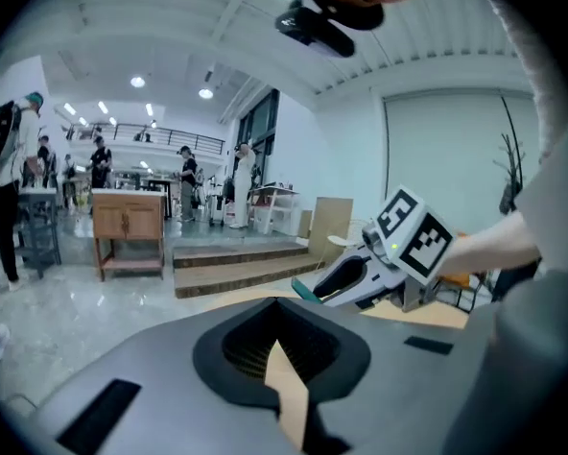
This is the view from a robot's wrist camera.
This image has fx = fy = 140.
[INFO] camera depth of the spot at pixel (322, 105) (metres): 2.19
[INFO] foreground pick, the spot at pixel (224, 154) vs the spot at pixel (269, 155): spot at pixel (269, 155)
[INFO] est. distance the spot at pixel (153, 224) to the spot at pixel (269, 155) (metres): 3.88
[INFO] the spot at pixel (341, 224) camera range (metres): 2.02
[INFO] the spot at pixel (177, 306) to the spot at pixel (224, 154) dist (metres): 5.67
